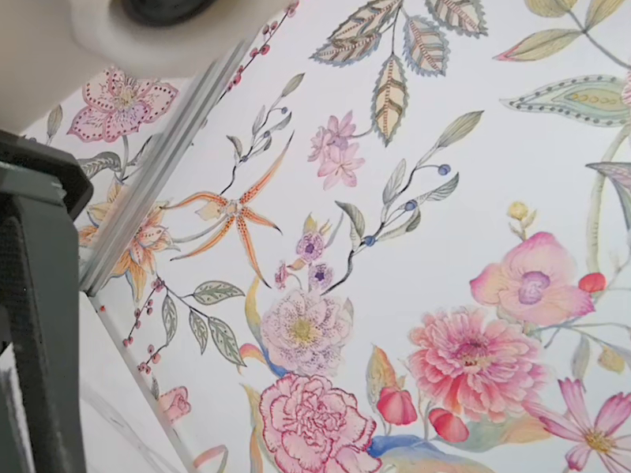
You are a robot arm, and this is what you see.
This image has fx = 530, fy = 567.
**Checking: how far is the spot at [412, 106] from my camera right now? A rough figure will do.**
720 millimeters

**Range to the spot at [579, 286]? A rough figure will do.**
612 millimeters

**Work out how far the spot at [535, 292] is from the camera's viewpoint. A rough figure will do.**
626 millimeters

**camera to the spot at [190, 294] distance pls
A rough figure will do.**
810 millimeters

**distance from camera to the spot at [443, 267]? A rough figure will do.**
667 millimeters

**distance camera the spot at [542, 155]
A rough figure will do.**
650 millimeters

